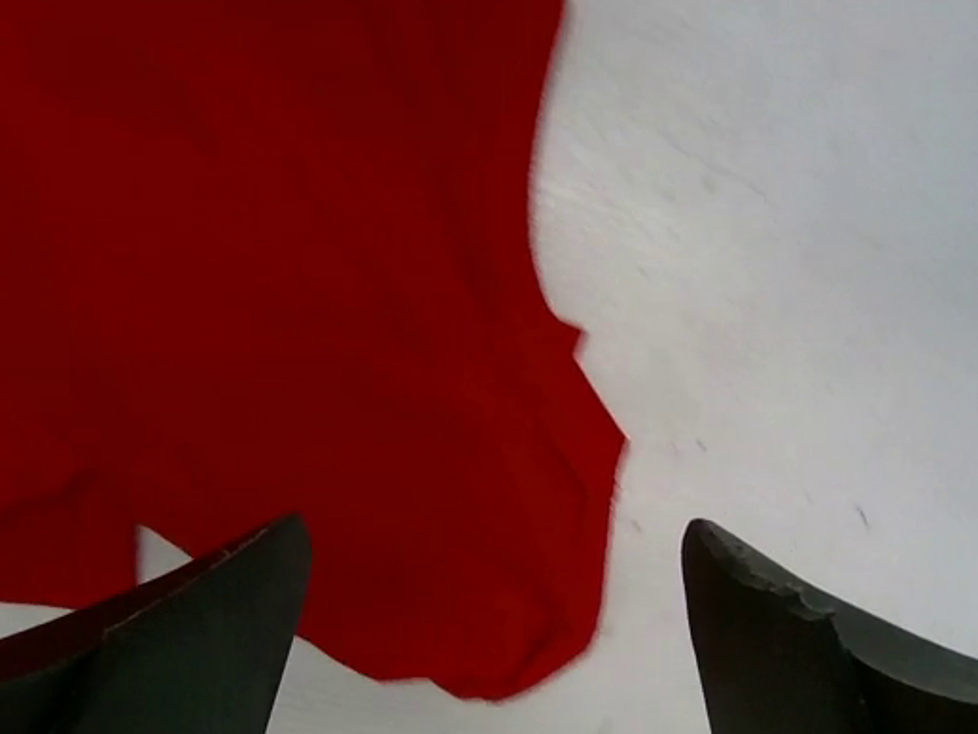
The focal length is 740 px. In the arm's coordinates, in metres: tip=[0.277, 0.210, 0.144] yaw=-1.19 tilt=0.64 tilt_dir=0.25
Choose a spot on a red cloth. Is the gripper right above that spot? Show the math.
Red cloth: pixel (231, 296)
Where the gripper would land: (473, 412)
Gap right in the picture ~ -0.080 m
Gap up in the picture ~ 0.042 m
Picture right, in the arm's axes = (cos(yaw), sin(yaw)) = (cos(-1.19), sin(-1.19)) = (0.372, -0.928)
Picture up, in the arm's axes = (-sin(yaw), cos(yaw)) = (0.928, 0.372)
Move = gap right * picture right + gap up * picture up = -0.080 * (0.372, -0.928) + 0.042 * (0.928, 0.372) = (0.009, 0.090) m
Goal = tip + move = (0.277, 0.210) + (0.009, 0.090) = (0.286, 0.300) m
Length of the move = sqrt(0.009**2 + 0.090**2) = 0.090 m
Lined up (within 0.02 m)? 0.090 >= 0.02, so no
